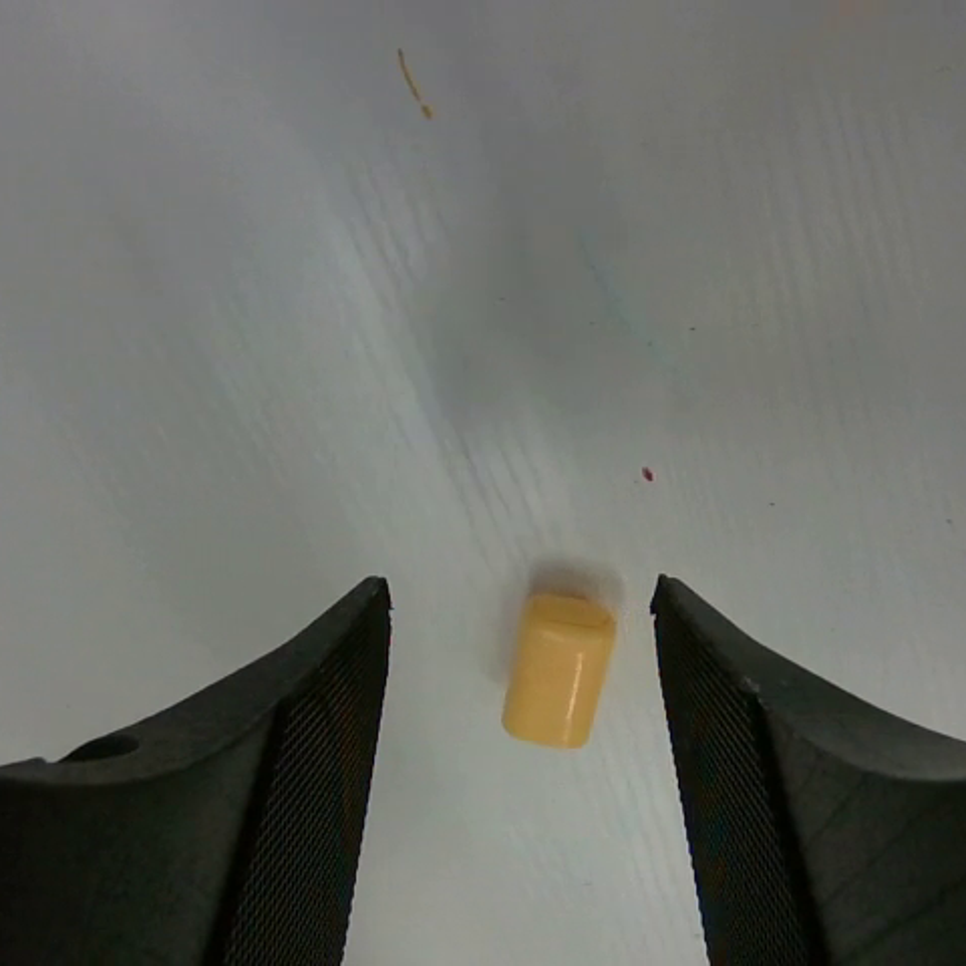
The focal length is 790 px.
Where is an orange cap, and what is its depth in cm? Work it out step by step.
Position in the image: (558, 667)
Edges: (539, 742), (579, 582)
Apparent size = sqrt((579 - 539)^2 + (742 - 582)^2) = 165 px
True size ≈ 4.3 cm
Distance = focal length * true size / apparent size = 790 * 4.3 / 165 = 20.6 cm
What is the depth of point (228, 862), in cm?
6.9
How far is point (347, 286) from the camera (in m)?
0.173
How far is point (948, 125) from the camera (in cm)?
15.0
